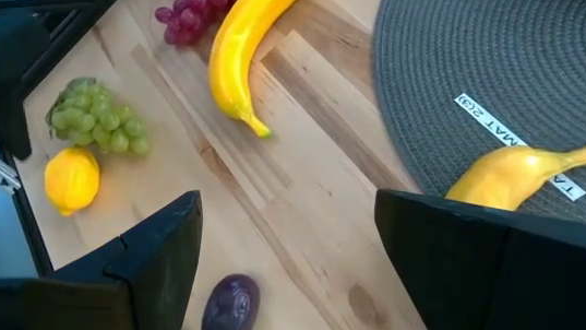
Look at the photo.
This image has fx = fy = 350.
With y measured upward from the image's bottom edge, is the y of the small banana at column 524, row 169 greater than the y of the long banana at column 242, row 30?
no
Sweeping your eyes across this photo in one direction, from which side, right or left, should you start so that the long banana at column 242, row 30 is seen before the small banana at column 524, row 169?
left
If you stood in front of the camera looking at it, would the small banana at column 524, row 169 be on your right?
no
